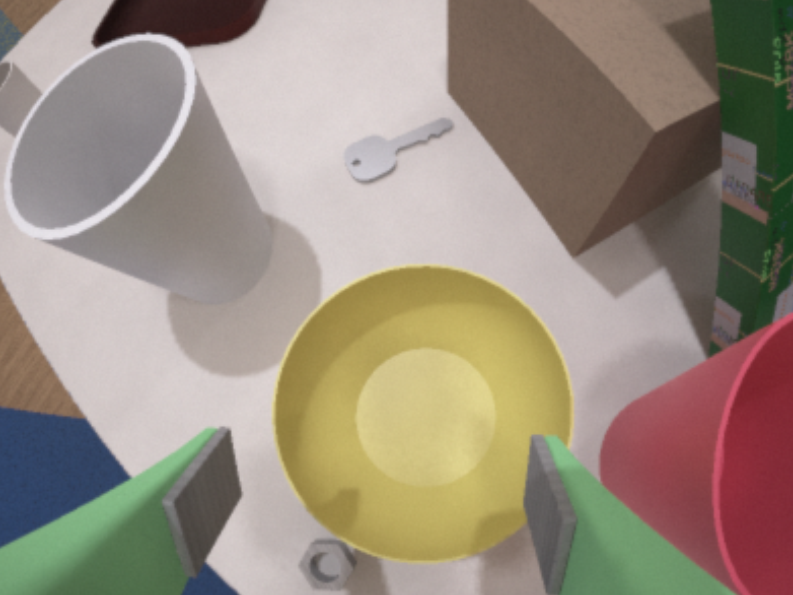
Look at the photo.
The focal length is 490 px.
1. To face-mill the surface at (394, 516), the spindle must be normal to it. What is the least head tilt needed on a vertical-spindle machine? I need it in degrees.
56
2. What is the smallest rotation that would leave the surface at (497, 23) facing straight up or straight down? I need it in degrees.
90
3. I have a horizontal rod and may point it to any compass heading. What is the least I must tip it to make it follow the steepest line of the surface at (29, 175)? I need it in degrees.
84
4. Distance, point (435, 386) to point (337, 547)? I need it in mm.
74
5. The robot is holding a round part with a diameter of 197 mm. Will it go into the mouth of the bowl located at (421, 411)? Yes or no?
no
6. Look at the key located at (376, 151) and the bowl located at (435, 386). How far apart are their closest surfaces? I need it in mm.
68
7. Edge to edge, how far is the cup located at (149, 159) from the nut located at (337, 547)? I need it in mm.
108
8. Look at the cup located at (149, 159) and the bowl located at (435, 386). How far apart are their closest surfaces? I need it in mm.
42
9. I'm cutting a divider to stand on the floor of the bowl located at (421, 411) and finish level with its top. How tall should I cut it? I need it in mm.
43
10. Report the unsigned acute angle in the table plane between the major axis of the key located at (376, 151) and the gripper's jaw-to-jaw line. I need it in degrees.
27
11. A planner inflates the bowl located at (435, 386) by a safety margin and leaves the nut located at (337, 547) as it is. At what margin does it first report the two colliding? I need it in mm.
21
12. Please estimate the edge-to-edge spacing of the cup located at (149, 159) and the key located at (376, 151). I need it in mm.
44
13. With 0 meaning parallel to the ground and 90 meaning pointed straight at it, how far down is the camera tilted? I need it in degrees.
73
